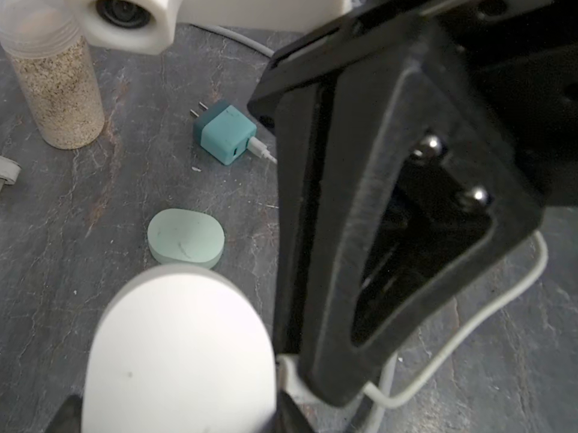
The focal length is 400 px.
**Question:** nearer the camera? the spot at 463,26 or the spot at 54,230
**Answer:** spot at 463,26

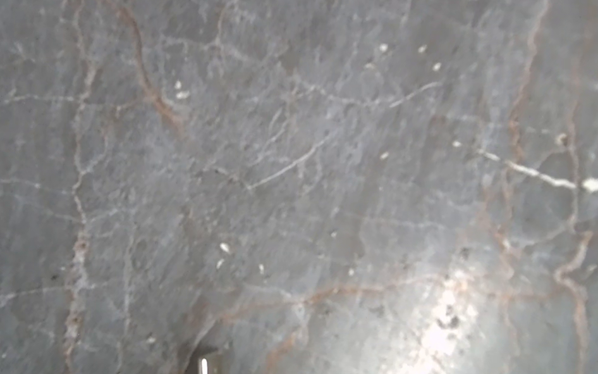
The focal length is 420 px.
**Question:** nearer the camera? the spot at 221,305 or the spot at 588,278
**Answer:** spot at 221,305

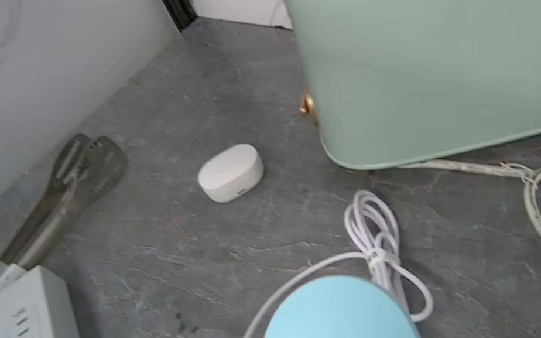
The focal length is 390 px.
**Question:** nearer the camera? the spot at 528,118 or the spot at 321,332
**Answer:** spot at 321,332

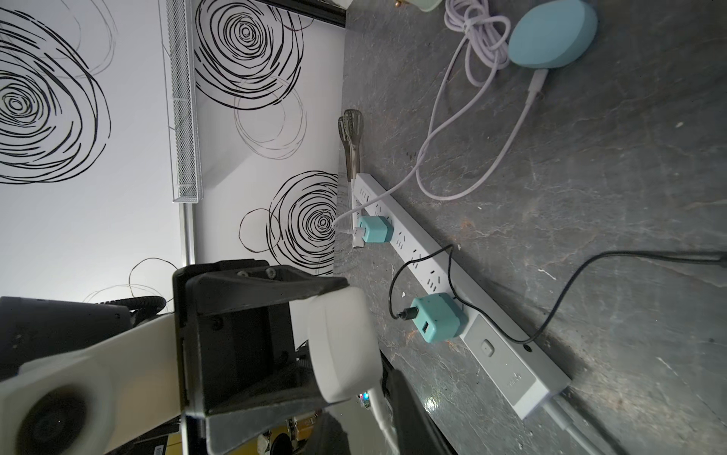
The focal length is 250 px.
**Question:** nearer the camera? the spot at 159,171 or the spot at 572,97
**Answer:** spot at 572,97

